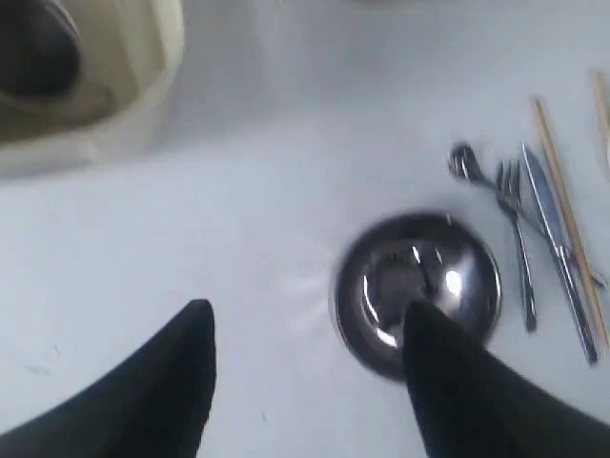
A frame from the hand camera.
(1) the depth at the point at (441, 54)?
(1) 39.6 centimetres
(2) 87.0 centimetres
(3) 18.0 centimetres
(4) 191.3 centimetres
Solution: 1
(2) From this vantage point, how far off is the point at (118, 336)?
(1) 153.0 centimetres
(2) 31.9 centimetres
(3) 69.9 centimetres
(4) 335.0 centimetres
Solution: 2
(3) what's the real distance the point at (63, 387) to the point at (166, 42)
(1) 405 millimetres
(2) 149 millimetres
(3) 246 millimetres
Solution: 3
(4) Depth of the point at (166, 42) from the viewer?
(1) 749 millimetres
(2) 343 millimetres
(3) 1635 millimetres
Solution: 2
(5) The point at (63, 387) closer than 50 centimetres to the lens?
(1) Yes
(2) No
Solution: 1
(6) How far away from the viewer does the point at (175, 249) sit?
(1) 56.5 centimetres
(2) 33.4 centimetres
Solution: 2
